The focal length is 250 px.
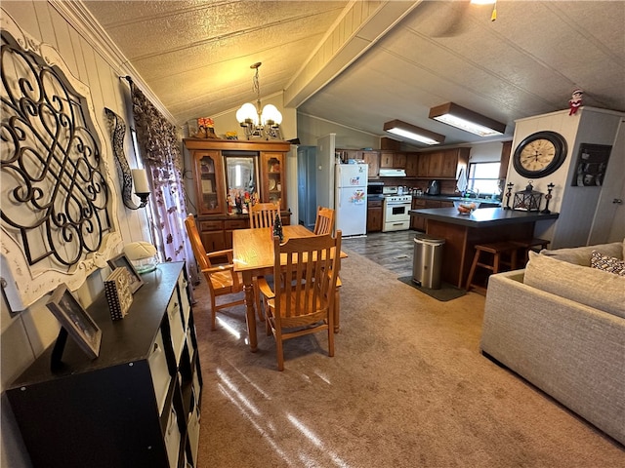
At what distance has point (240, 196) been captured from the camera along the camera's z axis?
4.04 meters

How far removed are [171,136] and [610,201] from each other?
5844 millimetres

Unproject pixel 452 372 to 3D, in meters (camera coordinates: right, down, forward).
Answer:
(1.00, 1.00, 1.80)

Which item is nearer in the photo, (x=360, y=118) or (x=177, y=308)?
(x=177, y=308)

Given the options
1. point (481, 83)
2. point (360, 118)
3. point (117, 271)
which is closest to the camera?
point (117, 271)

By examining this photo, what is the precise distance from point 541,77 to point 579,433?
3097 millimetres

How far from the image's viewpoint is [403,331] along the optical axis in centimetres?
228

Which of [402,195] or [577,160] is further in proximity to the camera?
[402,195]

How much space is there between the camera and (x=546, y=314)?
1.52 metres

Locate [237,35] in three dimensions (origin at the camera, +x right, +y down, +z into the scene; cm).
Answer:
(-54, -144, 182)

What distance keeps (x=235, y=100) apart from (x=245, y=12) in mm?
2353

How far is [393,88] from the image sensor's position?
3.51m

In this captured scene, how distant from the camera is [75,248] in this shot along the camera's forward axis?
994mm

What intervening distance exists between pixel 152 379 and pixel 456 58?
11.2 ft

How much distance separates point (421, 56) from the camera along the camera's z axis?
261 centimetres

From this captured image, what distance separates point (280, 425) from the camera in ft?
4.74

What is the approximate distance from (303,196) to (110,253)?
19.3 feet

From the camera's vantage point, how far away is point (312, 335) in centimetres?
225

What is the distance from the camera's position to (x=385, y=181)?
658cm

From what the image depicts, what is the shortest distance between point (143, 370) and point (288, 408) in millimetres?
1106

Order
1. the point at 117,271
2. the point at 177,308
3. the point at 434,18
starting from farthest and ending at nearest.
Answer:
the point at 434,18
the point at 177,308
the point at 117,271

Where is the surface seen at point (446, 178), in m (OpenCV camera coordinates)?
(3.13, -1.29, 5.86)

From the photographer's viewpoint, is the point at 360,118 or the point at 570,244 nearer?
the point at 570,244
